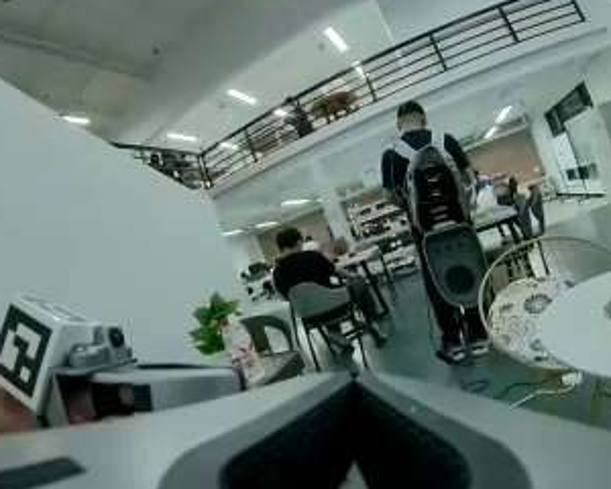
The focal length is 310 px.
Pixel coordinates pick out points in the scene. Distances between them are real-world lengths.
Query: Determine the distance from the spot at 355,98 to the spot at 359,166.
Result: Straight line: 1.2 m.
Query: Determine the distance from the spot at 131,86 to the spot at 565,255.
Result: Straight line: 7.9 m.
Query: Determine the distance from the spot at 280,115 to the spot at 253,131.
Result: Straight line: 0.6 m.
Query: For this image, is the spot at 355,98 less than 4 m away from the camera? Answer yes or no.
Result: no
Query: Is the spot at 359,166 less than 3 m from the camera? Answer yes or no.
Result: no
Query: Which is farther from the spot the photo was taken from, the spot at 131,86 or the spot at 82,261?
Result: The spot at 131,86, by depth.
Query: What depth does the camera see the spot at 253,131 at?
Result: The camera is 6.0 m from the spot at 253,131.
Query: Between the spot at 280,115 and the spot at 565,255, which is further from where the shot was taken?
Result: The spot at 280,115 is more distant.
